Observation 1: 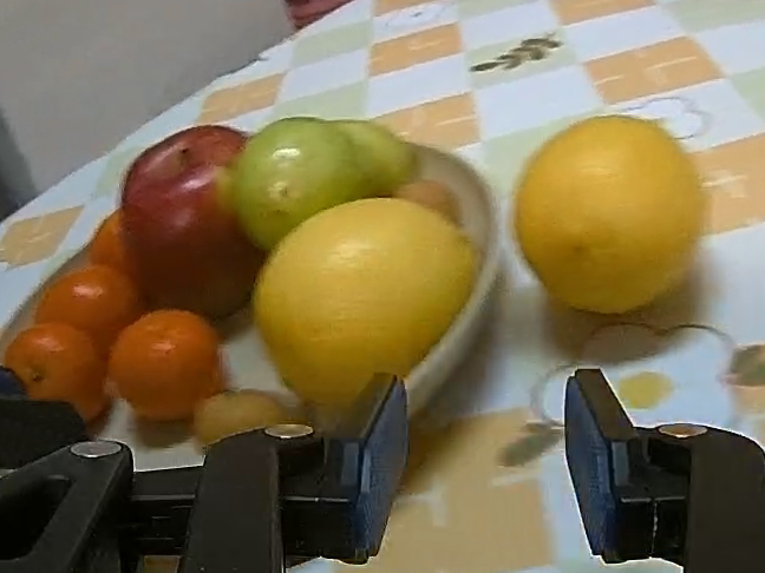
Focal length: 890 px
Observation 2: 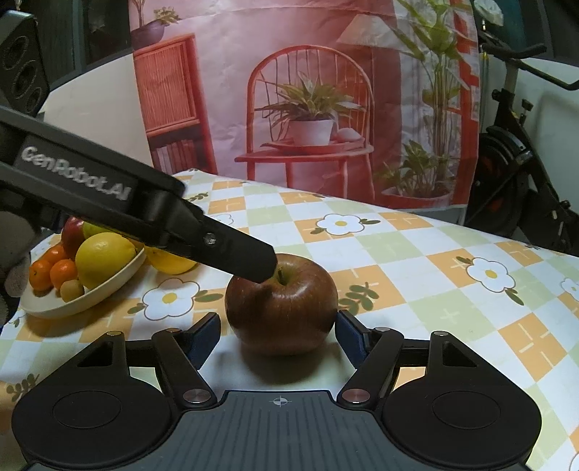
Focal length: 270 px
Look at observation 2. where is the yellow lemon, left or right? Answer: Left
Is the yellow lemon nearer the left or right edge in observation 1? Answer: Right
